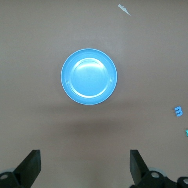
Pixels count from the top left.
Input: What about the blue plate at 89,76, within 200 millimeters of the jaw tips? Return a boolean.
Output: False
